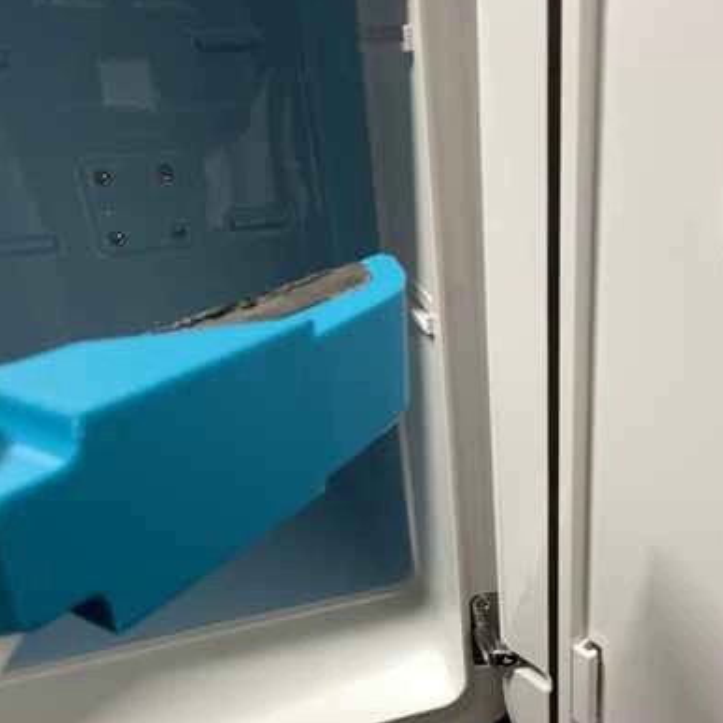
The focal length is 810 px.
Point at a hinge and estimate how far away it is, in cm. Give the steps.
Location: (492, 652)
Opposite edges: (474, 597), (499, 665)
Size in pixels = √((499 - 474)² + (665 - 597)²) = 72 px
Physical size ≈ 2.9 cm
Depth = focal length × physical size / size in pixels = 810 × 2.9 / 72 = 32.6 cm
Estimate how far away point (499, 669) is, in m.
0.322
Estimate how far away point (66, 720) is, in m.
0.326
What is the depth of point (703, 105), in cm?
18.5
